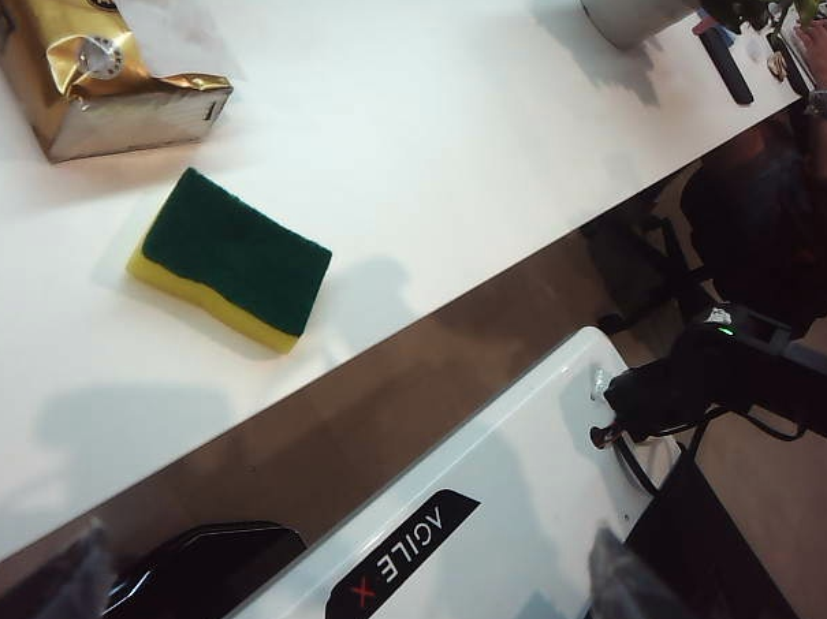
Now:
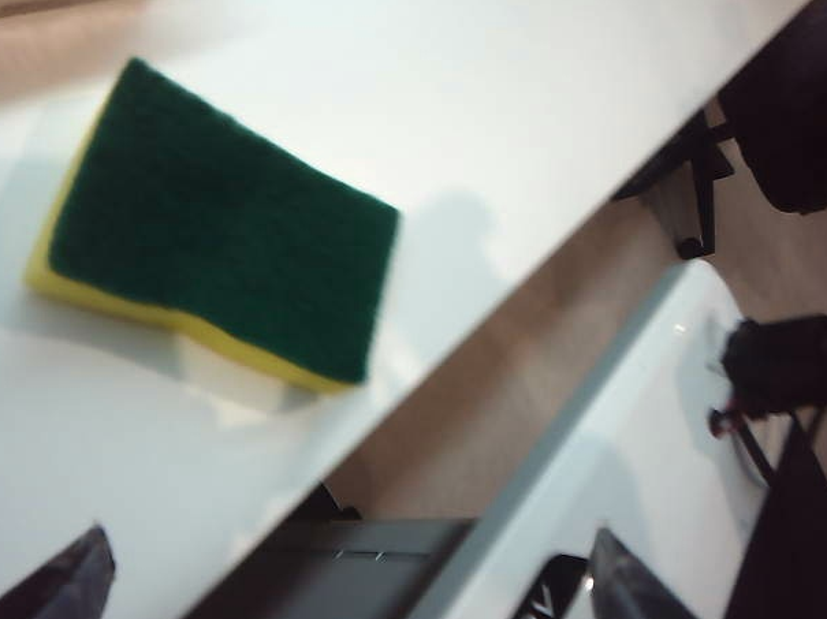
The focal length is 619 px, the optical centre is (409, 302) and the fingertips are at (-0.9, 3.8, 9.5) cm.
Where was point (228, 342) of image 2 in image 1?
[227, 306]
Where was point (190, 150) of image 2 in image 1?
[215, 211]
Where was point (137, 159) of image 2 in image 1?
[188, 211]
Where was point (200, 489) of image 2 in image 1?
[205, 392]
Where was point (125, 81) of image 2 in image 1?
[184, 177]
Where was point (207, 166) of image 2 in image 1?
[223, 219]
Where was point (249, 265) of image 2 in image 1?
[241, 268]
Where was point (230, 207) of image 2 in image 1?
[234, 239]
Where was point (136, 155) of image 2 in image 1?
[187, 209]
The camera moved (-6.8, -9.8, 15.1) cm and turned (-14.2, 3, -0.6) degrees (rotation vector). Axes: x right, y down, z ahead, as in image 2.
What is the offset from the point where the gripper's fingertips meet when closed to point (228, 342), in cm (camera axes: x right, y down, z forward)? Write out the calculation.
In image 1: (227, 306)
Lens distortion: small
Corrected for the turn = (227, 306) rotated by (14.2, -3, 0.6) degrees = (186, 146)
Disparity in y = 146 − 342 = -196 px
Pixels from centre = 146 − 302 = -156 px
Depth = (focal length × move down − pixels from centre × move ahead) / disparity = (619 × (-9.8) − (-156) × 15.1) / (-196) = (-6066.2 − (-2355.6)) / (-196) = -3710.6 / (-196) = 18.9 cm
Right of the camera = (x − centre x) × depth / focal length = (228 − 409) × 18.9 / 619 = -5.5 cm
Down from the camera = (y − centre y) × depth / focal length = (342 − 302) × 18.9 / 619 = 1.2 cm
Offset = (right, down, depth) − fingertips = (-5.5, 1.2, 18.9) − (-0.9, 3.8, 9.5) = (-4.6, -2.6, 9.4) cm
Between the fingers? no
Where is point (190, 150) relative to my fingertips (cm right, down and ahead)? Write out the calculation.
In image 1: (215, 211)
Lens distortion: small
Corrected for the turn = (215, 211) rotated by (14.2, -3, 0.6) degrees = (165, 39)
Disparity in y = 39 − 150 = -111 px
Pixels from centre = 39 − 302 = -263 px
Depth = (focal length × move down − pixels from centre × move ahead) / disparity = (619 × (-9.8) − (-263) × 15.1) / (-111) = (-6066.2 − (-3971.3)) / (-111) = -2094.9 / (-111) = 18.9 cm
Right of the camera = (x − centre x) × depth / focal length = (190 − 409) × 18.9 / 619 = -6.7 cm
Down from the camera = (y − centre y) × depth / focal length = (150 − 302) × 18.9 / 619 = -4.6 cm
Offset = (right, down, depth) − fingertips = (-6.7, -4.6, 18.9) − (-0.9, 3.8, 9.5) = (-5.8, -8.4, 9.4) cm
Between the fingers? no
